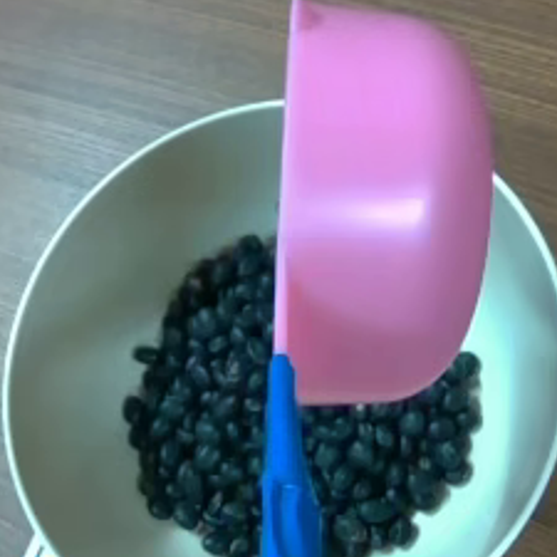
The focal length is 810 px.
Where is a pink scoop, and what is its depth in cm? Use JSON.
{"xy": [387, 179], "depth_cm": 11.7}
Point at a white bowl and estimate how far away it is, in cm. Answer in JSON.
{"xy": [189, 194], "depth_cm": 27.6}
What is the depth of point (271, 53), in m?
0.389
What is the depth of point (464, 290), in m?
0.124
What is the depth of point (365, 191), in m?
0.117
